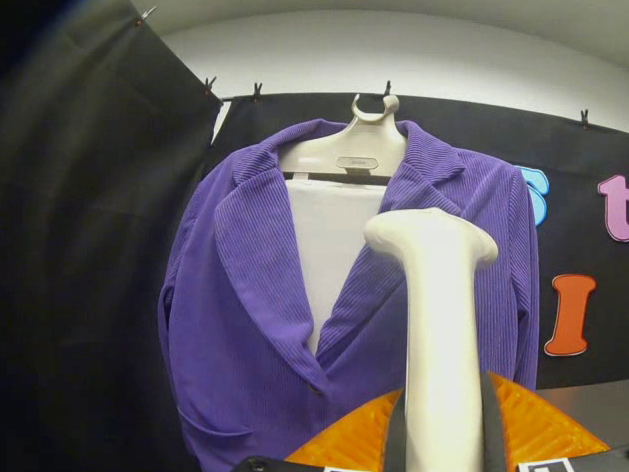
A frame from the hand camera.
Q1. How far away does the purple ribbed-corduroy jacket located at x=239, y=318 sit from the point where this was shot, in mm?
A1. 339

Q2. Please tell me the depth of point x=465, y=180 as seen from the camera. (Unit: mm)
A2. 347

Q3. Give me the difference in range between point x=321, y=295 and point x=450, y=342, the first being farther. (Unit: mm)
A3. 224

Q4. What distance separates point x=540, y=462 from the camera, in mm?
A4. 45

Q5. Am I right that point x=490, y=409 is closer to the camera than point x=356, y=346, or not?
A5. yes

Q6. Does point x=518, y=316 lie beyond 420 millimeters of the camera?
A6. no

